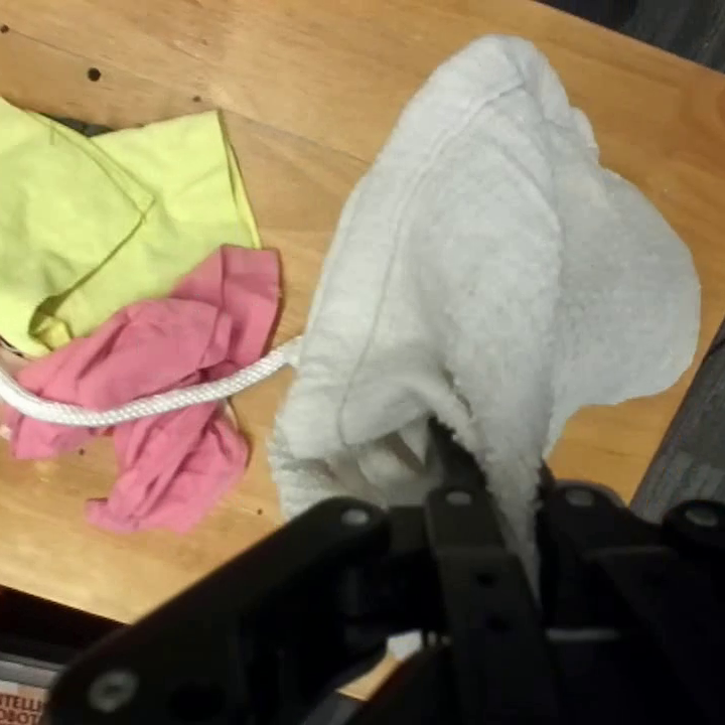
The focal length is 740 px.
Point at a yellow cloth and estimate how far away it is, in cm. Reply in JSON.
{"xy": [60, 220], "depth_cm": 50.7}
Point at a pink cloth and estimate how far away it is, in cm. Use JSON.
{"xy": [176, 340], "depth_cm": 50.0}
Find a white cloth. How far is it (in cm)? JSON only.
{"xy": [503, 313], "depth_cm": 15.2}
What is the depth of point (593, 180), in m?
0.172
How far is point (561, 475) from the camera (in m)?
0.630
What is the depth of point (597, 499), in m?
0.127
